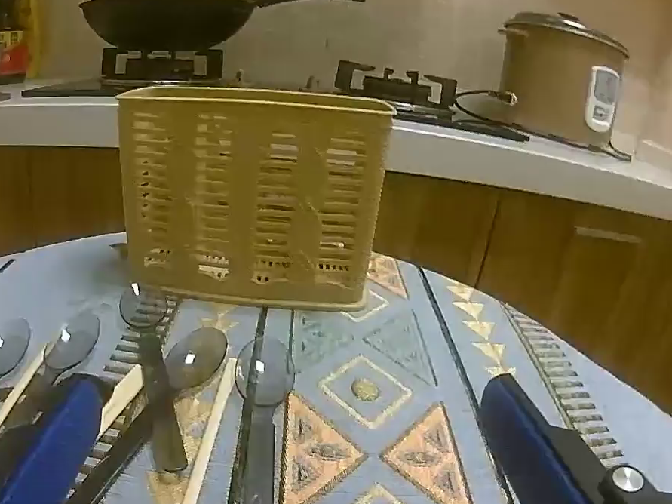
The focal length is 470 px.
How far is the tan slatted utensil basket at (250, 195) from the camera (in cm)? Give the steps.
Physical size ≈ 17.9 cm
Edges: (122, 183), (378, 207)
Apparent size = √((378 − 122)² + (207 − 183)²) = 257 px
Distance from the camera = focal length × physical size / apparent size = 470 × 17.9 / 257 = 32.7 cm
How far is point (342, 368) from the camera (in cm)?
27.8
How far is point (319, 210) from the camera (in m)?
0.31
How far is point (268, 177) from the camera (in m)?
0.29
